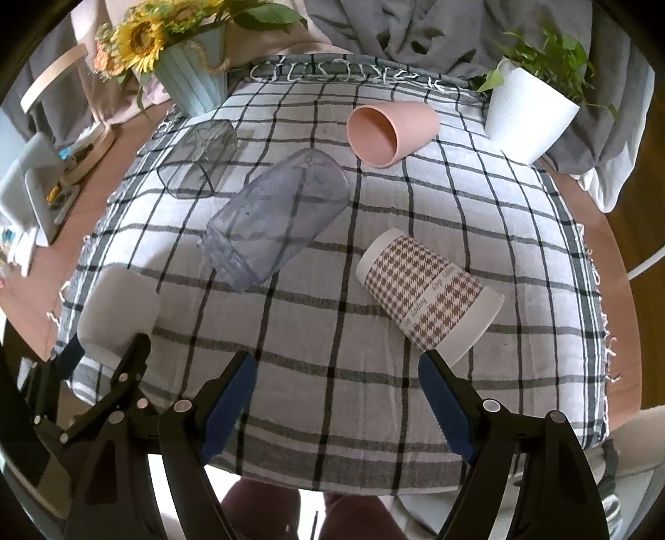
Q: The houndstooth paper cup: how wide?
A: 56 mm.
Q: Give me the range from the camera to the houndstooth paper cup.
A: 147 mm.
